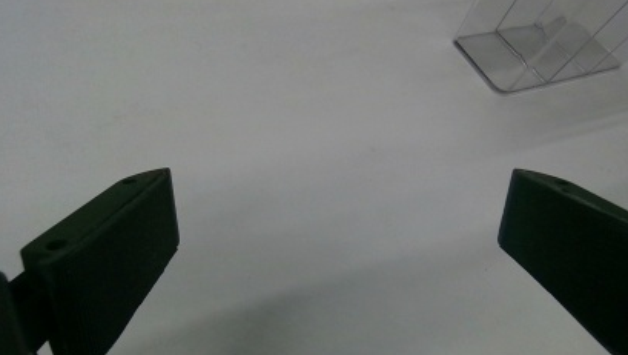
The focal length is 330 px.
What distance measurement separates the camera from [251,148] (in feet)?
0.567

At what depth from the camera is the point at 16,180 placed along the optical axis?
0.148 metres

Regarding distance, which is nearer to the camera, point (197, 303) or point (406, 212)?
point (197, 303)

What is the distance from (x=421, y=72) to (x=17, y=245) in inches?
9.10

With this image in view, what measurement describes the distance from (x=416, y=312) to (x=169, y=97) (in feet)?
0.541

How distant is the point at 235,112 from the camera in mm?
183

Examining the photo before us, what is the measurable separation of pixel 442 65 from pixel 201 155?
6.73 inches

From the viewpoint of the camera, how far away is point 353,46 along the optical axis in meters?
0.226

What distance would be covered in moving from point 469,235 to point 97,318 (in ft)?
0.501

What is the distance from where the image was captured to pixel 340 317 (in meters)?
0.135

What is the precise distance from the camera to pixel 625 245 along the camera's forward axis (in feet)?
0.207

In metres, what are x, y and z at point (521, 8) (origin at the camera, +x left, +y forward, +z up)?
(-0.139, 0.220, 0.113)

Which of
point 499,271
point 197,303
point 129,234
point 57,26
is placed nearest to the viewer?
point 129,234

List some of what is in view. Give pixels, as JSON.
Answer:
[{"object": "stand", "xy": [535, 45]}]

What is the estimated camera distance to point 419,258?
6.00 inches

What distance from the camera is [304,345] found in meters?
0.128

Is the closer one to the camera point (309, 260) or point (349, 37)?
point (309, 260)

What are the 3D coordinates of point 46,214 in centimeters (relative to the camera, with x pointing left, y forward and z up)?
(11.4, 14.2, -1.6)
